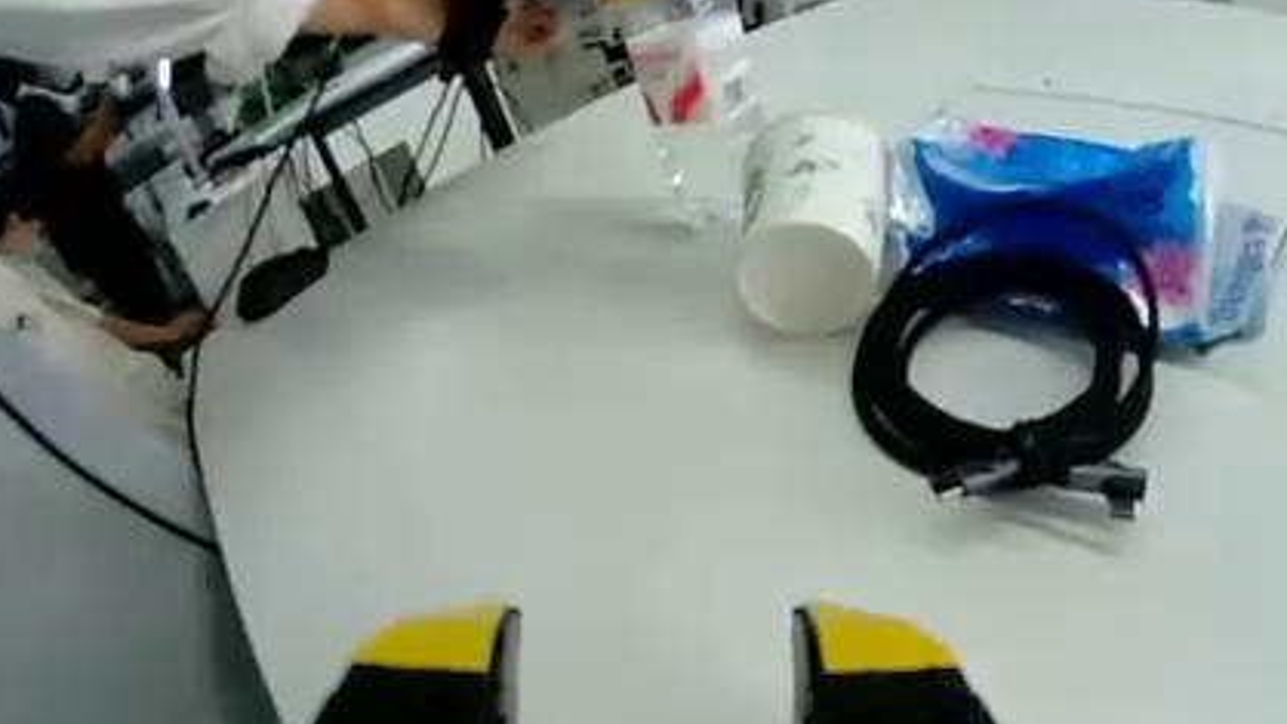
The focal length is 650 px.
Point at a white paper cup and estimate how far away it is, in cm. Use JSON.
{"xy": [814, 226], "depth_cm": 21.9}
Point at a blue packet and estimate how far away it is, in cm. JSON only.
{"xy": [1069, 186], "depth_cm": 20.6}
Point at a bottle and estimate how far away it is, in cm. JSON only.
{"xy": [694, 100], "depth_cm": 30.5}
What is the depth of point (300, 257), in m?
0.518
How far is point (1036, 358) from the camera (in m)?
0.198
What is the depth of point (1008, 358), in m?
0.204
